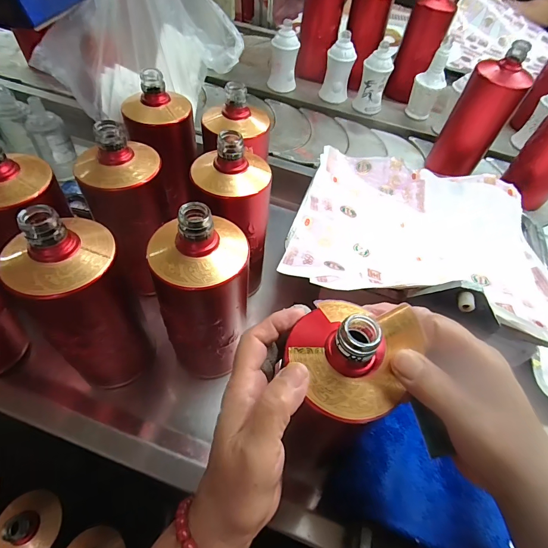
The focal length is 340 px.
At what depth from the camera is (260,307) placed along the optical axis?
0.527 metres

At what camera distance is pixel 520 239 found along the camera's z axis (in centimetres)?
51.6

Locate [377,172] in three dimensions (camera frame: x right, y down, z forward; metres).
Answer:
(0.169, -0.165, 0.557)

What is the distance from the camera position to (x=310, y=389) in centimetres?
21.3

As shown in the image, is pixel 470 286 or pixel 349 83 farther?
pixel 349 83

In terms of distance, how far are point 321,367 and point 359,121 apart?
2.117ft

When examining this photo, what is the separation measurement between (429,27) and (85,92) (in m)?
0.664

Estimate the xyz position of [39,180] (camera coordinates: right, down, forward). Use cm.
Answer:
(-21.7, -8.7, 31.7)

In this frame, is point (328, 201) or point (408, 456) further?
point (328, 201)

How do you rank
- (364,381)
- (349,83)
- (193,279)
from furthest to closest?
(349,83) → (193,279) → (364,381)

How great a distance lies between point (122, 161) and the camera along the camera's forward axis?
0.335 m

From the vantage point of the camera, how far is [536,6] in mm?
1195

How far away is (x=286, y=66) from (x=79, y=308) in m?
0.651

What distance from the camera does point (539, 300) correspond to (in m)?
0.426

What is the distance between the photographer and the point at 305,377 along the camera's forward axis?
0.690 ft

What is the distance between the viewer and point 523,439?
19.2cm

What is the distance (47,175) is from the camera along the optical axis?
12.73 inches

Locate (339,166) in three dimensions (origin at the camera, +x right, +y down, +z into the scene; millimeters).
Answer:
(105, -174, 553)

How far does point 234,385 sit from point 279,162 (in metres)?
0.466

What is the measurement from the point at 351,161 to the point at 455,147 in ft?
0.611

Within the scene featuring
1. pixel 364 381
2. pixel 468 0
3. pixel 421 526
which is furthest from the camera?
pixel 468 0

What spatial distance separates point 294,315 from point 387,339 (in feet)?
0.215
